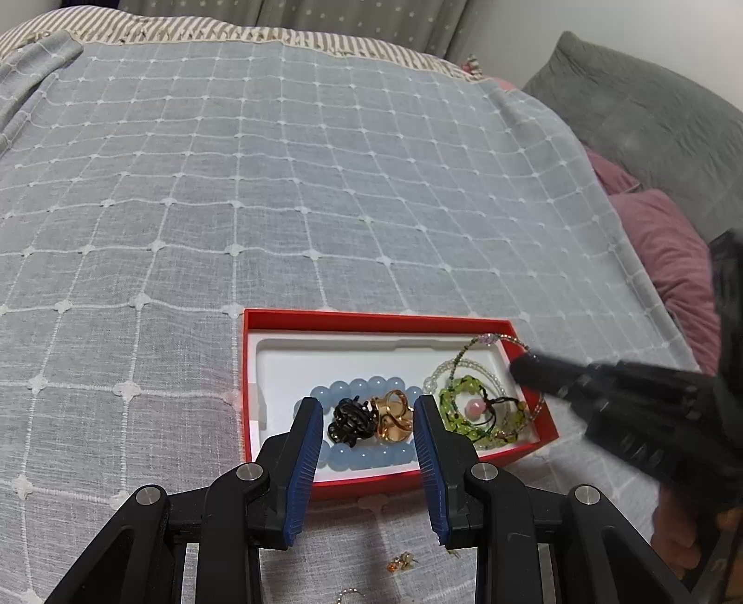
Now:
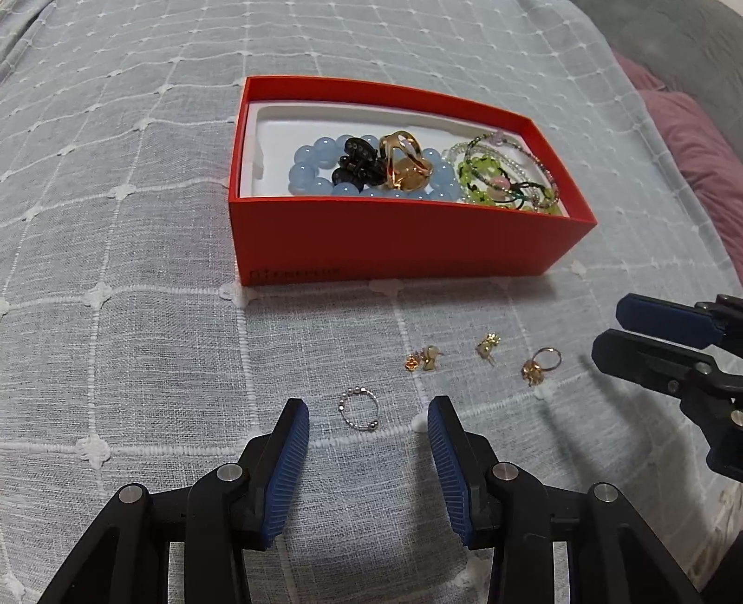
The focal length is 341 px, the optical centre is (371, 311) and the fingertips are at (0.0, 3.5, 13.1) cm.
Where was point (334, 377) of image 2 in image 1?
[332, 581]
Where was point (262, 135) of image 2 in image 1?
[262, 373]
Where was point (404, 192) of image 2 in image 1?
[390, 445]
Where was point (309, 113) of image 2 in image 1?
[304, 344]
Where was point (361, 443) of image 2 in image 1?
out of view
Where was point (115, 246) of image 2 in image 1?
[131, 455]
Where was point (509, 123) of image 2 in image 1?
[489, 328]
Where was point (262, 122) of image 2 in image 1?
[261, 353]
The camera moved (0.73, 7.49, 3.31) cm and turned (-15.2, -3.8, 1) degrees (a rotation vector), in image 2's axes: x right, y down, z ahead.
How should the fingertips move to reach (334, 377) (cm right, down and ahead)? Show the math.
Match in image 1: (332, 581)
Lens distortion: too large to triangulate
Estimated depth ≈ 13.9 cm
Right of the camera = (x − centre x) × depth ÷ focal length = (334 − 371) × 13.9 ÷ 341 = -1.5 cm
Down from the camera = (y − centre y) × depth ÷ focal length = (377 − 311) × 13.9 ÷ 341 = 2.7 cm
Offset = (right, down, depth) − fingertips = (-1.5, 2.7, 13.9) − (0.0, 3.5, 13.1) = (-1.5, -0.8, 0.8) cm
Between the fingers? maybe
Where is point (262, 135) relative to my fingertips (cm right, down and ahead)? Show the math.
Match in image 1: (262, 373)
Lens distortion: too large to triangulate
Estimated depth ≈ 14.4 cm
Right of the camera ≈ -5.3 cm
Down from the camera ≈ -8.6 cm
Offset = (right, down, depth) − fingertips = (-5.3, -8.6, 14.4) − (0.0, 3.5, 13.1) = (-5.3, -12.1, 1.3) cm
Between the fingers? no
